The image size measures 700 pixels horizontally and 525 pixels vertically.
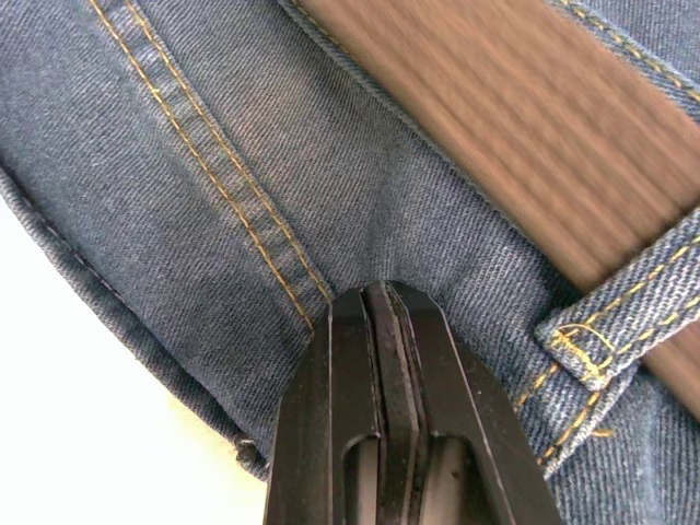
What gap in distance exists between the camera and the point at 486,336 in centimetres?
8.5

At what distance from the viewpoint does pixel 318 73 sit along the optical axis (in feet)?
0.34

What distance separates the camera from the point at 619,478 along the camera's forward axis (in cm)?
7.7

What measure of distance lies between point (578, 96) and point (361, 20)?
0.158ft

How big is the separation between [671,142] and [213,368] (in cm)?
10.4

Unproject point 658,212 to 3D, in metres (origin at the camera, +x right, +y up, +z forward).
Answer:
(0.058, 0.009, 0.079)

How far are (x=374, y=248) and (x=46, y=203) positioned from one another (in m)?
0.08

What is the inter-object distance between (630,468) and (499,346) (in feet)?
0.10

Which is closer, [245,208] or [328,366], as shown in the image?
[328,366]

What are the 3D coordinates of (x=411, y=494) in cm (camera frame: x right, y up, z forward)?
(0.9, -3.4, 6.2)

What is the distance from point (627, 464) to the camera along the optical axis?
77 mm

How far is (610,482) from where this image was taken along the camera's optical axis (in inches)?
3.01

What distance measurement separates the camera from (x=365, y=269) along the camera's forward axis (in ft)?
0.32

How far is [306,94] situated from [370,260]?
0.144 feet

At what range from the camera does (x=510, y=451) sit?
55 mm

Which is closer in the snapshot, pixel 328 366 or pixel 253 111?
pixel 328 366

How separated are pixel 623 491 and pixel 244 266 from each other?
86 millimetres

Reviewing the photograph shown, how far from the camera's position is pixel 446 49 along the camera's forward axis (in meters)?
0.09

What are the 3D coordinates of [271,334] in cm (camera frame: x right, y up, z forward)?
(-1.7, -1.7, 9.6)

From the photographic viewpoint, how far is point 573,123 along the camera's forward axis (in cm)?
8.4

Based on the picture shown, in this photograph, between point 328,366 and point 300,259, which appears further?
point 300,259
